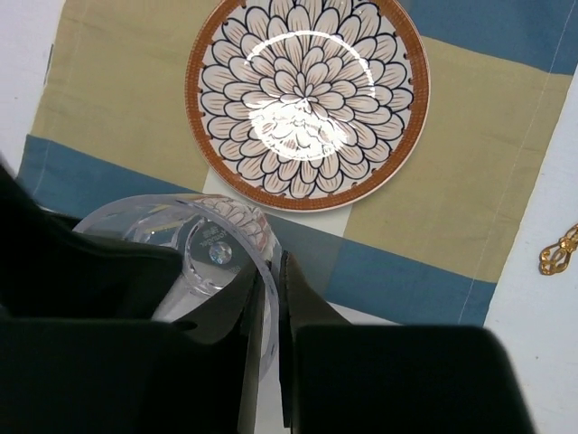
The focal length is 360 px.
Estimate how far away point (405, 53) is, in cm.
29.7
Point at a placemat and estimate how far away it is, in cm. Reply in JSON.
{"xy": [414, 253], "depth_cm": 32.6}
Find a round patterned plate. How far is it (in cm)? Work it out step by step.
Position in the image: (308, 90)
Edges: (186, 105), (427, 105)
Apparent span = 427 - 186 = 241 px
Actual span ≈ 20.4 cm
Distance = focal length · actual span / apparent span = 360 · 20.4 / 241 = 30.5 cm
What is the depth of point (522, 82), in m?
0.316
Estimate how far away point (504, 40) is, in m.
0.315
